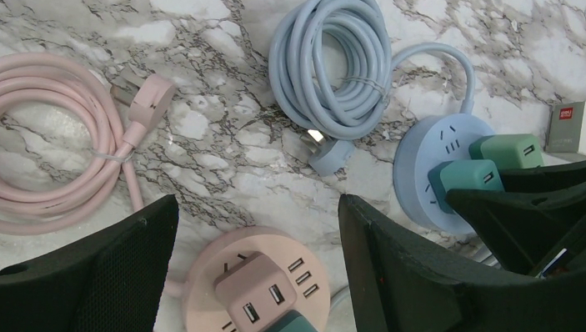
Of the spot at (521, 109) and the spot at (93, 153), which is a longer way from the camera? It would be the spot at (521, 109).
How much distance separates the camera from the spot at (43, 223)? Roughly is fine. Maybe 21 cm.
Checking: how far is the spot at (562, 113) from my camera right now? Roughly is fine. 40 cm from the camera.
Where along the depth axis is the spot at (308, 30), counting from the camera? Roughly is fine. The camera is 23 cm from the spot at (308, 30).
